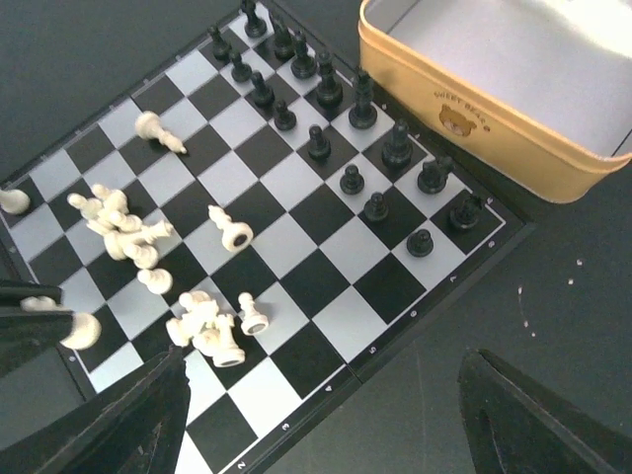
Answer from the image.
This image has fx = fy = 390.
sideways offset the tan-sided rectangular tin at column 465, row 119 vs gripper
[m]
Right by 0.091 meters.
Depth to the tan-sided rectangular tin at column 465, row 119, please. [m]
Approx. 0.242 meters.
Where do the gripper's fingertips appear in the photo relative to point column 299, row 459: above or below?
Above.
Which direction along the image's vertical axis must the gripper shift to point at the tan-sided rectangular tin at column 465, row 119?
Up.
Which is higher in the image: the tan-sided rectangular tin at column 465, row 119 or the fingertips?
The tan-sided rectangular tin at column 465, row 119.
